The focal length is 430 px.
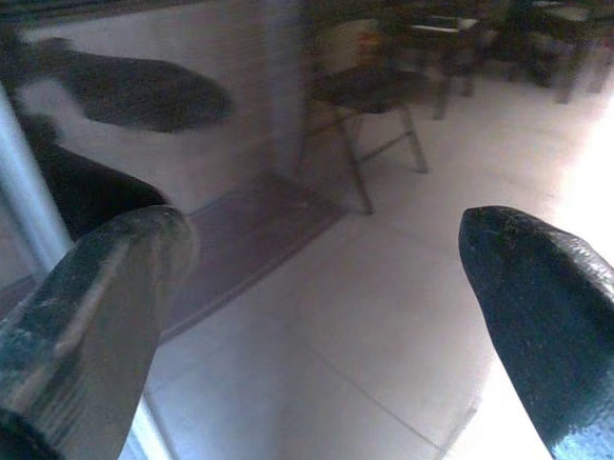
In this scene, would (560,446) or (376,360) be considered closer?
(560,446)

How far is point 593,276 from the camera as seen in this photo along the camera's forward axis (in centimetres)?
6.5

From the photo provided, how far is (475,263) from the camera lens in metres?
0.094

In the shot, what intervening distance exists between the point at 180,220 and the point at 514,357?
0.245ft

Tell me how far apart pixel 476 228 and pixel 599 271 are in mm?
32

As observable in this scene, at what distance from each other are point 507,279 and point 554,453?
3.0cm

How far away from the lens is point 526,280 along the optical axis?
0.253 feet

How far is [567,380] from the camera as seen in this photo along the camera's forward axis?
0.232 ft

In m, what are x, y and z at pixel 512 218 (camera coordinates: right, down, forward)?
(0.044, -0.003, 0.093)

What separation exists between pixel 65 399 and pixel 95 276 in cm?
2.3

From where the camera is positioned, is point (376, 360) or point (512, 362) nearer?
point (512, 362)

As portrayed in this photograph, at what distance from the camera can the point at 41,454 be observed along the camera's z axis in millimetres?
71

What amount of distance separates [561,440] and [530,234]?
3.4 centimetres

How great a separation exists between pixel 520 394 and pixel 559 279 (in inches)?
1.02

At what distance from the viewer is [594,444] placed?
0.065 metres

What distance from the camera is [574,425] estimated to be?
6.9cm

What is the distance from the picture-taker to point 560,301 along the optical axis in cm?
6.6

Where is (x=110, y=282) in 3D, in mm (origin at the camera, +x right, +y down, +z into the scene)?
(-30, 8, 64)

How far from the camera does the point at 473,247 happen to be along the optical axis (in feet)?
0.306

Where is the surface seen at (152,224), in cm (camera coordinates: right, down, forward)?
(-3.1, -0.1, 8.4)

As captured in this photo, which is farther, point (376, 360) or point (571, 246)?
point (376, 360)
